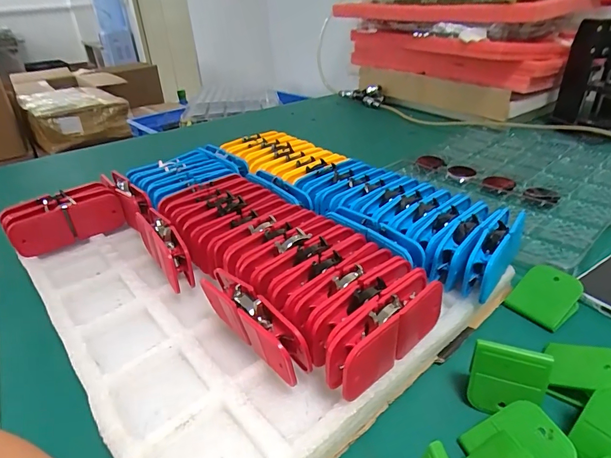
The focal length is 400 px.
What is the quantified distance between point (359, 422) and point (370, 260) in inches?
4.86

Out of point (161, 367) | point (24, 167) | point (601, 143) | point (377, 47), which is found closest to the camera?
point (161, 367)

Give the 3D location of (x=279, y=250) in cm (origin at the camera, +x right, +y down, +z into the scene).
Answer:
(-2.3, 1.8, 35.2)

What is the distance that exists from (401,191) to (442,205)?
4.8 cm

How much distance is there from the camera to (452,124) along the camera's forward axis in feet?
2.63

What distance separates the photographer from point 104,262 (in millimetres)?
427

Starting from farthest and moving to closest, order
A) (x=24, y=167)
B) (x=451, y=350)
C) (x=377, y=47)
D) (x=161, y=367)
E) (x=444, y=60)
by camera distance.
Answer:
1. (x=377, y=47)
2. (x=444, y=60)
3. (x=24, y=167)
4. (x=451, y=350)
5. (x=161, y=367)

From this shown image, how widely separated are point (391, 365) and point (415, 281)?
6.4 centimetres

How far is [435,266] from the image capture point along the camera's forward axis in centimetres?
35.9

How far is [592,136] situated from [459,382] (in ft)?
2.03

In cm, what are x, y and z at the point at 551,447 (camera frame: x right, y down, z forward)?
(15.0, 13.3, 24.5)

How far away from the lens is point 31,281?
0.41 metres

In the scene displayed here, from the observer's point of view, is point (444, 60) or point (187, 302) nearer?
point (187, 302)

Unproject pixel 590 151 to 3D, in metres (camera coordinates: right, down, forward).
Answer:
(0.491, -0.134, 0.691)

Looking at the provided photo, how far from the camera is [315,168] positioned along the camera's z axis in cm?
50.9

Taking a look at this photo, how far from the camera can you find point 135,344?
0.33 meters

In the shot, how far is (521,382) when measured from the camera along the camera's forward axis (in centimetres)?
27.8

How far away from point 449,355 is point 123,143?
0.76 meters

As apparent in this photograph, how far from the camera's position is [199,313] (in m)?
0.35

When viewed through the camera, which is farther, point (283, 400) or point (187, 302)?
point (187, 302)

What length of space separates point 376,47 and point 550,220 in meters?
0.69

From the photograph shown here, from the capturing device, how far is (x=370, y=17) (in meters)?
0.98

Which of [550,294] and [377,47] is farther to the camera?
[377,47]
